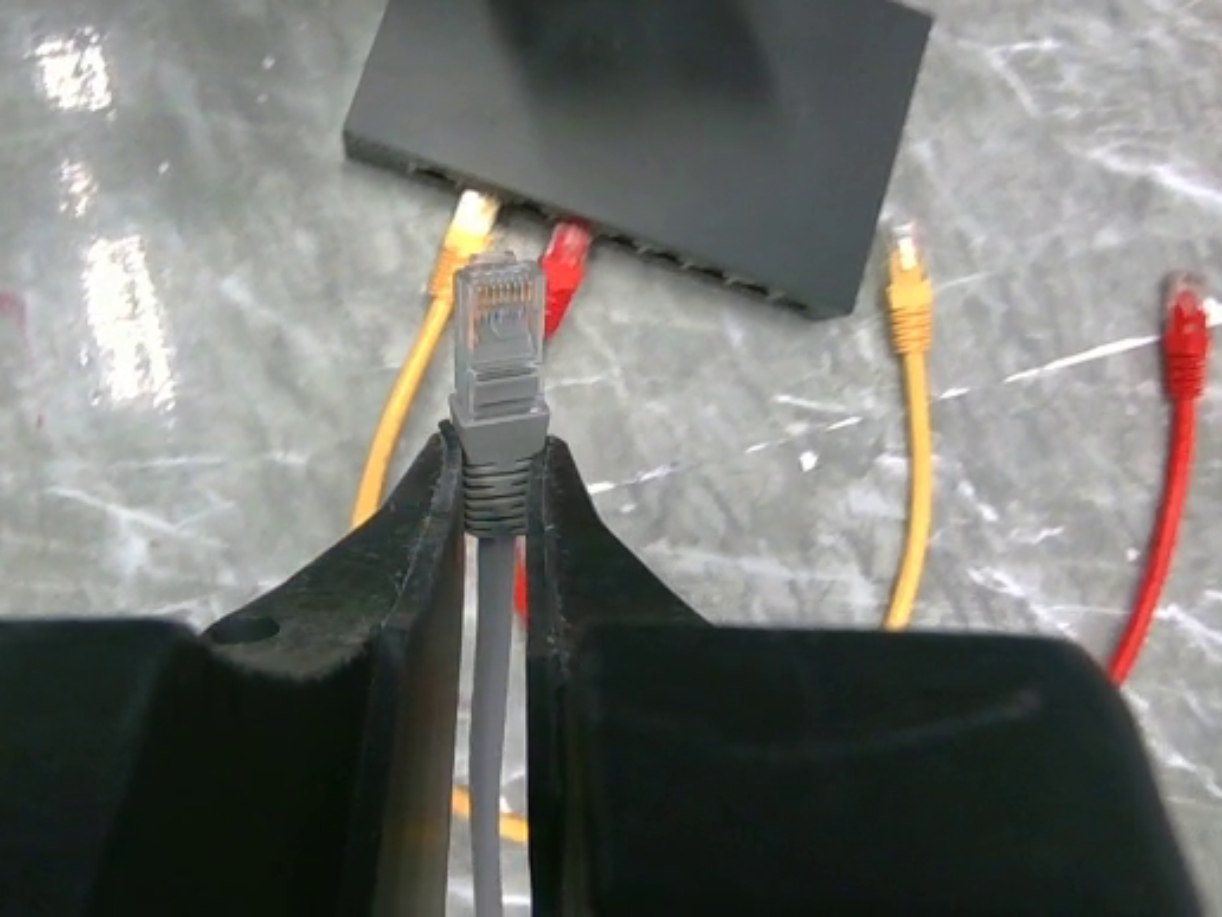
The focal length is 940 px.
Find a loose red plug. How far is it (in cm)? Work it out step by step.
Position in the image: (1182, 313)
Opposite edges: (1186, 273), (1186, 399)
Size in the image = 399 - 273 = 126 px
Real size ≈ 4.4 cm
Distance = focal length × real size / size in the image = 940 × 4.4 / 126 = 32.8 cm
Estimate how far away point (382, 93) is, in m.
0.262
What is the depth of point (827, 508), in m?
0.299
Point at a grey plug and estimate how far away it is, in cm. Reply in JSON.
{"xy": [498, 330], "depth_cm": 13.0}
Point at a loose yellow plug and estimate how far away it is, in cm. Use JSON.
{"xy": [910, 290], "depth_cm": 29.7}
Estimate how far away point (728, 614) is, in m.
0.291
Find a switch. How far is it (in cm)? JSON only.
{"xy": [645, 65], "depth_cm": 27.3}
